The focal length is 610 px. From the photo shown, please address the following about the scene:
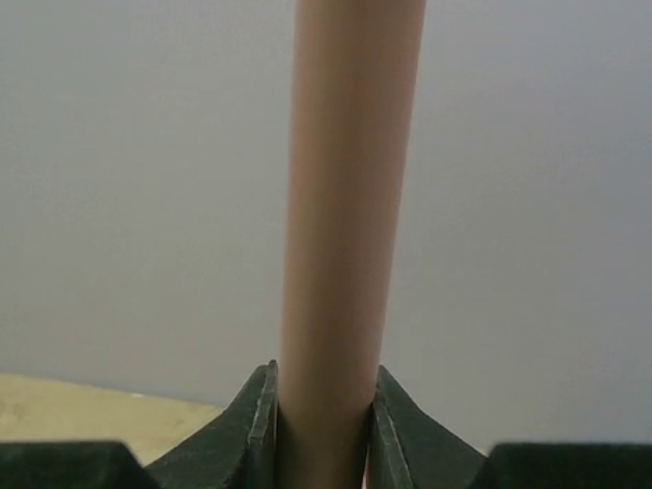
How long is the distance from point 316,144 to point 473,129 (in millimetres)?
396

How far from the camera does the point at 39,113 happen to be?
497mm

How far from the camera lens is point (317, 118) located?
7.8 centimetres

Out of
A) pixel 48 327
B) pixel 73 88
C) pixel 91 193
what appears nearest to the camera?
pixel 73 88

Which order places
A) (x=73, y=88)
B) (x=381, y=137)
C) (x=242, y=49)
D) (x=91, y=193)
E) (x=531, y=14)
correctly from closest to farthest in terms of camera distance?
(x=381, y=137) → (x=531, y=14) → (x=242, y=49) → (x=73, y=88) → (x=91, y=193)

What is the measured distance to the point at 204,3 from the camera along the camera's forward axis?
0.442 metres

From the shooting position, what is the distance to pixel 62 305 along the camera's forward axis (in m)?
0.572

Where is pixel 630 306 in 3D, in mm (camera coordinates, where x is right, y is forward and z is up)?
(249, 491, -51)

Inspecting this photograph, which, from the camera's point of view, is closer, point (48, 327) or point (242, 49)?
point (242, 49)

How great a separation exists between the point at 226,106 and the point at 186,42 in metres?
0.056

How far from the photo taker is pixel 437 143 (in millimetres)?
460

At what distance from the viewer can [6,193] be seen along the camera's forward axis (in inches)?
20.96

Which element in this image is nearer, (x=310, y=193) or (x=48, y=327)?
(x=310, y=193)

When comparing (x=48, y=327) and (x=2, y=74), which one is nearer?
(x=2, y=74)

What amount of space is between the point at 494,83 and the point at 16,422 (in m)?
0.503

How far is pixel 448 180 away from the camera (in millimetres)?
471

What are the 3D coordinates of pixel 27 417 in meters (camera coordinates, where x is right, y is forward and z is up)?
(-0.273, 0.557, -0.157)

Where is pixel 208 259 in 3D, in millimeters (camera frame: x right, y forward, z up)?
(-102, 531, -13)

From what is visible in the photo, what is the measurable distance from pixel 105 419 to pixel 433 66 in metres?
0.423

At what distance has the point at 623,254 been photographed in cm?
47.4

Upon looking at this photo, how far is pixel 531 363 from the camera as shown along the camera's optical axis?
52.7 centimetres

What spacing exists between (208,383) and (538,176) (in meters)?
0.353

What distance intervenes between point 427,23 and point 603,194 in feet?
0.611
